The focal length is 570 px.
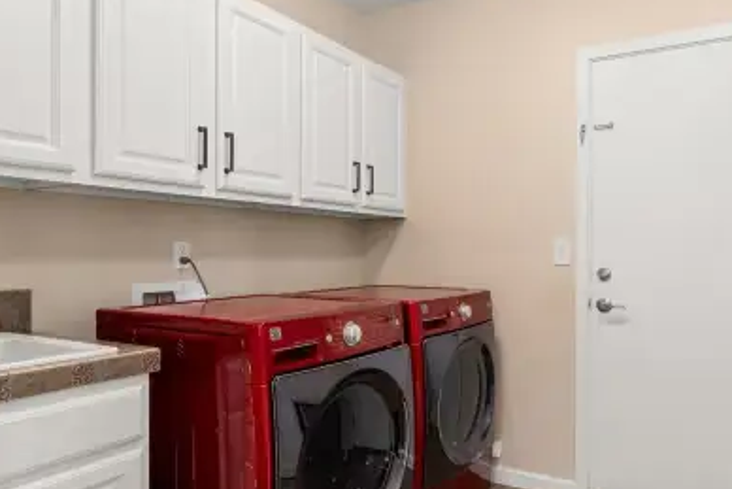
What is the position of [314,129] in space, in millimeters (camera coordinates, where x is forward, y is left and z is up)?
(2457, 203, 481)

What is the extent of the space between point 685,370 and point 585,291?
538mm

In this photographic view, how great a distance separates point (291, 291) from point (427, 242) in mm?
758

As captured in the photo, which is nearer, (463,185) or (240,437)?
(240,437)

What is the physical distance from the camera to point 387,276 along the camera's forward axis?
3.17m

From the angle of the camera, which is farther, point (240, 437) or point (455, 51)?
point (455, 51)

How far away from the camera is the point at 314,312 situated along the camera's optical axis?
169cm

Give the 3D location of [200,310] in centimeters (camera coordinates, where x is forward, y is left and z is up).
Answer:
(184, 50, -21)

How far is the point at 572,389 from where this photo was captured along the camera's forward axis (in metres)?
2.54

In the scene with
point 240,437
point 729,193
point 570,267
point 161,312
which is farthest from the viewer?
point 570,267

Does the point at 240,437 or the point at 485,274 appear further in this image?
the point at 485,274

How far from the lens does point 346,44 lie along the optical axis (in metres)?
3.17

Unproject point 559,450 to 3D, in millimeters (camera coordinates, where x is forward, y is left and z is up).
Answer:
(2581, -927, -983)

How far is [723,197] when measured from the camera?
7.12 ft

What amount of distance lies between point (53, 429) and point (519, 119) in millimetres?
2256

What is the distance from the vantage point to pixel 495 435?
8.99 ft

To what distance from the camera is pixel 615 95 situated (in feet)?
8.04

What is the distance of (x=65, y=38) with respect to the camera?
5.41 ft

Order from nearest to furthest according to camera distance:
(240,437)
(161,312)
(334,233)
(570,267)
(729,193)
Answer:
(240,437), (161,312), (729,193), (570,267), (334,233)

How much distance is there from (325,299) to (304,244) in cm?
71

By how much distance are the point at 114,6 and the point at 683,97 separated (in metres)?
2.12

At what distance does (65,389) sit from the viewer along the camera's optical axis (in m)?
1.29

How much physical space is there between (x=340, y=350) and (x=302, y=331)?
16 centimetres
